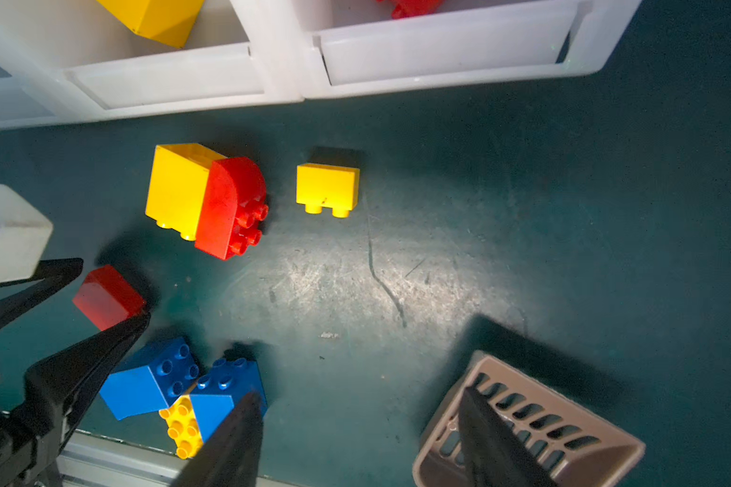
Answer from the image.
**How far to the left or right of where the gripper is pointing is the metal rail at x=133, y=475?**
7.6 inches left, approximately.

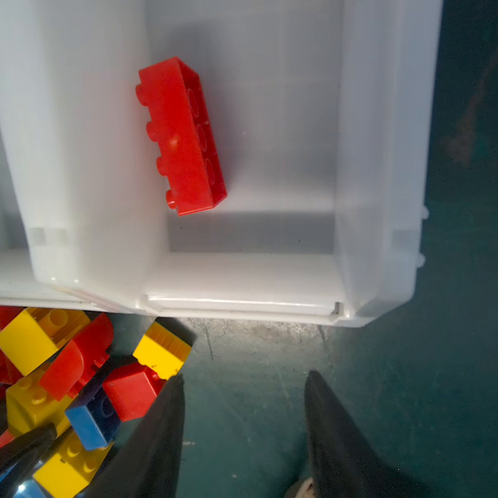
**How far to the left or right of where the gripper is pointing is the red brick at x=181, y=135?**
0.9 inches left, approximately.

